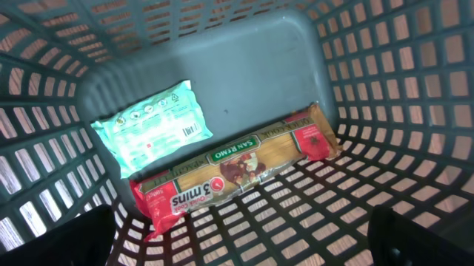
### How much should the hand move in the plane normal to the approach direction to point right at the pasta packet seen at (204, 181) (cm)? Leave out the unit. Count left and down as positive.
(4.3, 12.3)

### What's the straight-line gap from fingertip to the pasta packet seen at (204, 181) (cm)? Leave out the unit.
22.7

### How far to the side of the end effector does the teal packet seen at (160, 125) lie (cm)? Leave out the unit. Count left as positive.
10.1

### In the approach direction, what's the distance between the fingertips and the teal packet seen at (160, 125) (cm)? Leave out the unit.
21.6

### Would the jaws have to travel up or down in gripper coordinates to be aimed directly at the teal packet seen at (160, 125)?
down

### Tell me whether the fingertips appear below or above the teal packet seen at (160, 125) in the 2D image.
below

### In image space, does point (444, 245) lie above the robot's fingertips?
no

